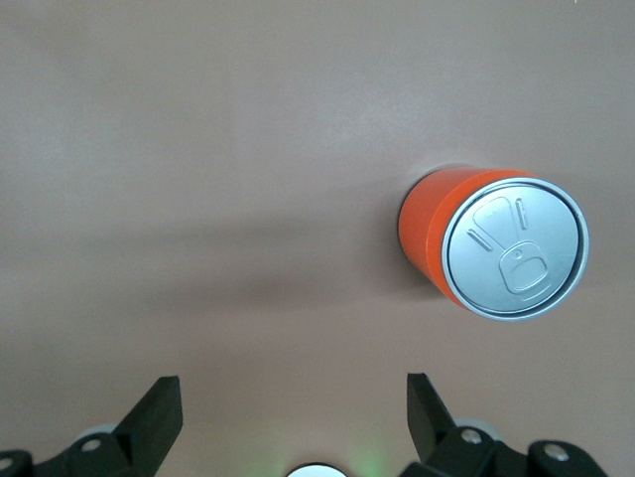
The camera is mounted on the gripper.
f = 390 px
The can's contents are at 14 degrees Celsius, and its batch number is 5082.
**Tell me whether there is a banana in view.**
No, there isn't one.

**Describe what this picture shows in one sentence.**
An orange can with a silver pull-tab top stands on a plain greyish-beige surface, with two black gripper fingers at the bottom edge.

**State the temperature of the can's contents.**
The can's contents are at 14 degrees Celsius.

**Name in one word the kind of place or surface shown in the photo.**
Tabletop

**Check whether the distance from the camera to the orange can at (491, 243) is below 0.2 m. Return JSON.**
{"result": false}

